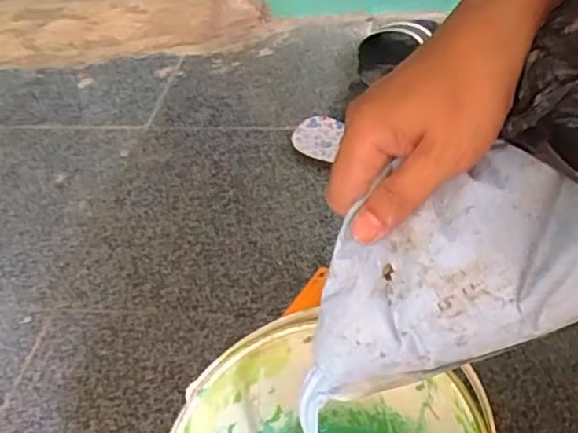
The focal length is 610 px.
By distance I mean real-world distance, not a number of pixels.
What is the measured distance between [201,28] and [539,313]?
2.835ft

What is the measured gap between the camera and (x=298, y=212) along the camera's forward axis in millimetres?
737

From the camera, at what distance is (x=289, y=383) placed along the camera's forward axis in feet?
1.504

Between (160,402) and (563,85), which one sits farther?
(160,402)

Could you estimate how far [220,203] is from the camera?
76.9 centimetres

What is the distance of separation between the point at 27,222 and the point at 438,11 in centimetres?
69.6

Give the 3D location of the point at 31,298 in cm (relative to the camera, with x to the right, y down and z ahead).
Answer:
(-27.4, 8.7, 71.1)

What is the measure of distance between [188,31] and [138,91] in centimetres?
15.2

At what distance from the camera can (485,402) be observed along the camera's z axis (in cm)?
35.8

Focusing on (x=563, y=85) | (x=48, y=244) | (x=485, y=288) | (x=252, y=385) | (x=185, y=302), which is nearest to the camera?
(x=563, y=85)

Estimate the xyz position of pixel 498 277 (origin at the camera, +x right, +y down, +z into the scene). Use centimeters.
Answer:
(10.4, 3.0, 29.2)

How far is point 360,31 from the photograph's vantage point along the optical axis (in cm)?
98.6

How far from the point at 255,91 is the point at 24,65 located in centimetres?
40.2

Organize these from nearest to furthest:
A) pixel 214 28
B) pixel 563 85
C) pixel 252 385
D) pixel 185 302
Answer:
pixel 563 85 → pixel 252 385 → pixel 185 302 → pixel 214 28

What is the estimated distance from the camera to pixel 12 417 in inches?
24.28

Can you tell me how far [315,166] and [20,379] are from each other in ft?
1.289

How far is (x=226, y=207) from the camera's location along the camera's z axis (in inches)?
30.03

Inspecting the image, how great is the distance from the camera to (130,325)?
666mm

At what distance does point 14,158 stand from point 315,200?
0.432 m

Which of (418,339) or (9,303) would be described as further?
(9,303)

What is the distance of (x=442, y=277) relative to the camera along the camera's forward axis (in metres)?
0.301

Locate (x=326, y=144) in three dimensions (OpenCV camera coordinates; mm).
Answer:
(52, -95, 790)

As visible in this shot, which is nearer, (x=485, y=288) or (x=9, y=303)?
(x=485, y=288)
